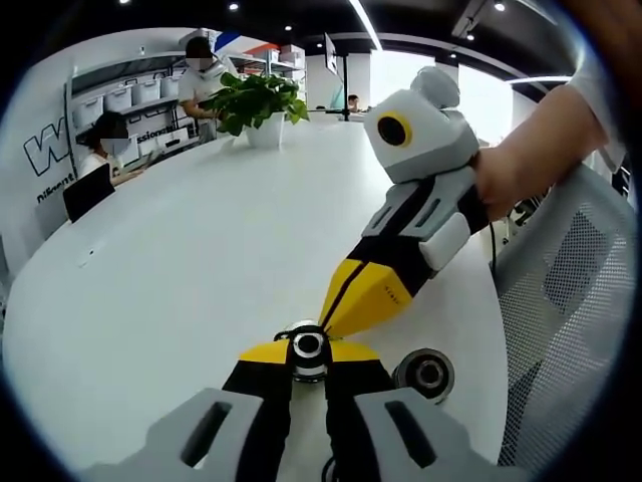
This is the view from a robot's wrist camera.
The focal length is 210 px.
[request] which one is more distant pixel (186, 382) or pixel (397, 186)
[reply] pixel (397, 186)
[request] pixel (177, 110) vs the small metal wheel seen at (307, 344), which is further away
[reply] pixel (177, 110)
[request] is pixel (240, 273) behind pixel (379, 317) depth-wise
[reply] yes
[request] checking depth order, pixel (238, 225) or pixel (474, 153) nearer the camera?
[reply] pixel (474, 153)
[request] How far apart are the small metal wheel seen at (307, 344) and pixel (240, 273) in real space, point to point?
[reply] 0.111 m
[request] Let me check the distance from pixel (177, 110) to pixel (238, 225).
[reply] 2.844 m
